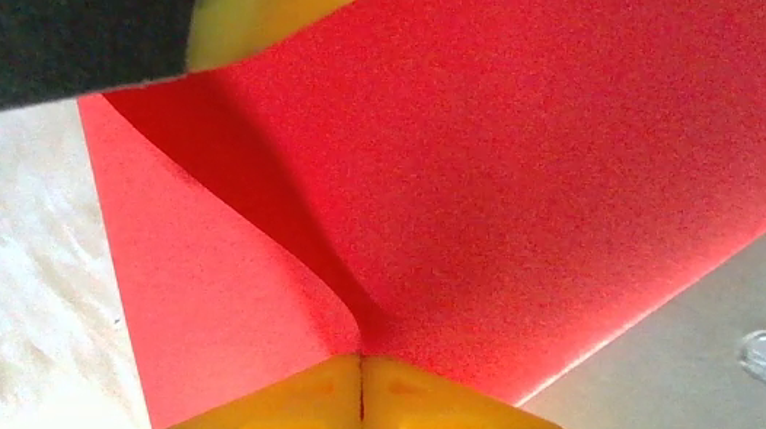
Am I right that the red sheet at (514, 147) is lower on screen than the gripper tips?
no
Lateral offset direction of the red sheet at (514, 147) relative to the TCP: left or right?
right
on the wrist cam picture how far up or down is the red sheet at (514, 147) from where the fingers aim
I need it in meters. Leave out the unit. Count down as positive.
-0.04
